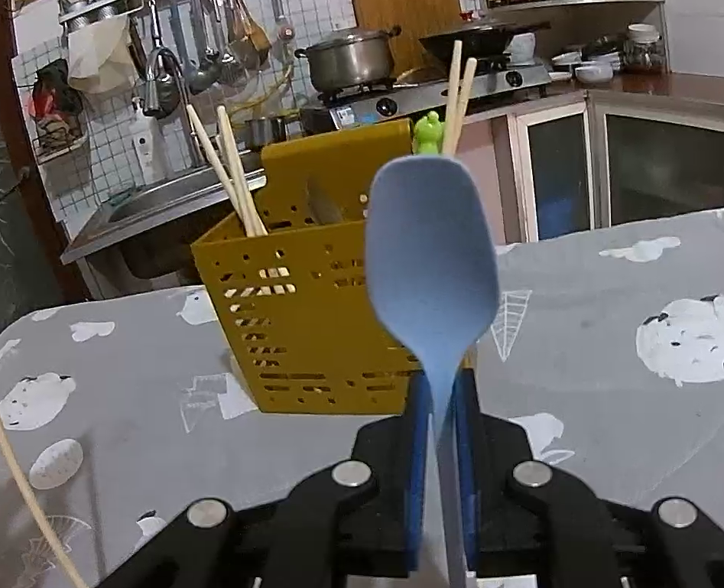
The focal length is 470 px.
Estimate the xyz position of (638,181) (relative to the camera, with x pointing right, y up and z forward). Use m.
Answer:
(0.851, 0.345, 1.251)

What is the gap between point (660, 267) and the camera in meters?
0.340

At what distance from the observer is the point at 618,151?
4.159ft

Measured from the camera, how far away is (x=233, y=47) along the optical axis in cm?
133.4

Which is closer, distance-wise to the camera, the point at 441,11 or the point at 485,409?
the point at 485,409

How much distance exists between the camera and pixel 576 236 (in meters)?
0.420

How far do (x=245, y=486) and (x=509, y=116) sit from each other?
3.970 ft

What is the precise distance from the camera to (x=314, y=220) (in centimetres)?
32.5

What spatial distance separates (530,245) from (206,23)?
4.500 feet

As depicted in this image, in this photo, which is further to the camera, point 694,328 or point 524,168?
point 524,168

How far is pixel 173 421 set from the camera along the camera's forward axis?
0.335 meters

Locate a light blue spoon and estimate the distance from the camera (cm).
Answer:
(433, 271), 10.6 cm

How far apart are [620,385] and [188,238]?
3.426 feet

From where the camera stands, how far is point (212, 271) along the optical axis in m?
0.277

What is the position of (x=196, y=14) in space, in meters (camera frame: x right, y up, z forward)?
(-0.573, 0.872, 1.263)

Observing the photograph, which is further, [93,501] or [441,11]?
[441,11]

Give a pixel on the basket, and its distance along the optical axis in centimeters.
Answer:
[315,309], 27.1 centimeters

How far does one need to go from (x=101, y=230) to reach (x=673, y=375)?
1.141 metres

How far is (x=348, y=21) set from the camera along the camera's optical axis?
4.840 feet
